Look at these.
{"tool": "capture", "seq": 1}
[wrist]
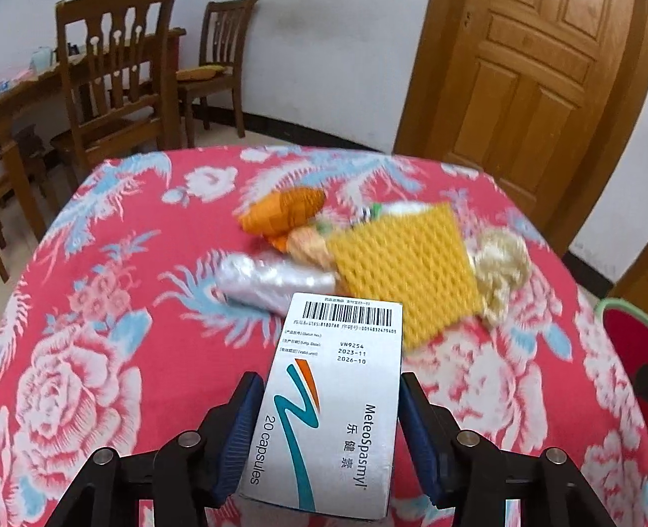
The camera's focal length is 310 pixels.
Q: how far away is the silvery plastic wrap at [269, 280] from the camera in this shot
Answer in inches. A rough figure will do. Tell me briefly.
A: Its depth is about 7 inches.
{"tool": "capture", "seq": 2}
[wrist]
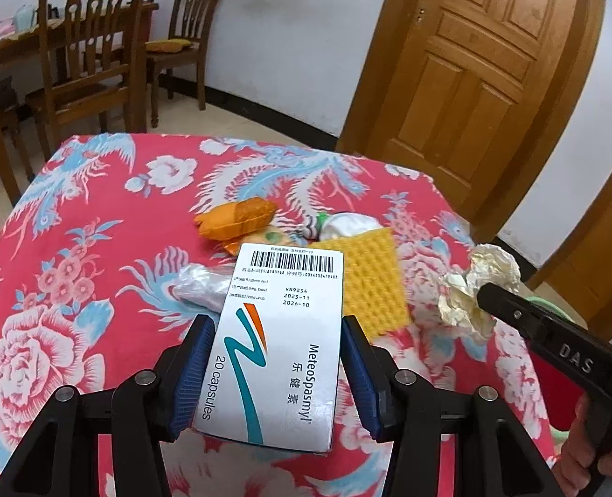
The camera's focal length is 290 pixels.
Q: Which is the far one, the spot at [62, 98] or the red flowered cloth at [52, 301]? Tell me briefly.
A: The spot at [62, 98] is the farther one.
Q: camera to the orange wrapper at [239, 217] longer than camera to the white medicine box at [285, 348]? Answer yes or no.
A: yes
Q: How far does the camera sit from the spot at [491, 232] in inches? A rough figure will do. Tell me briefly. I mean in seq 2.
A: Around 51 inches.
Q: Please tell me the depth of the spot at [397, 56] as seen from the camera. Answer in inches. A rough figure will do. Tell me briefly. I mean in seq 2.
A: About 47 inches.
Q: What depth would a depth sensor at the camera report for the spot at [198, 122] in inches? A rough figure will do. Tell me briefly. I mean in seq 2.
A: 60 inches.
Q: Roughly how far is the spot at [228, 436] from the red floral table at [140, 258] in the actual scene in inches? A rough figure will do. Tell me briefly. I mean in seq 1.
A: About 8 inches.
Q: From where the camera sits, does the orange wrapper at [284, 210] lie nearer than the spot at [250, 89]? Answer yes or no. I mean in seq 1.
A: yes
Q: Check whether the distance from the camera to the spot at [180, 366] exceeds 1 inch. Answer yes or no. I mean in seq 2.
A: yes
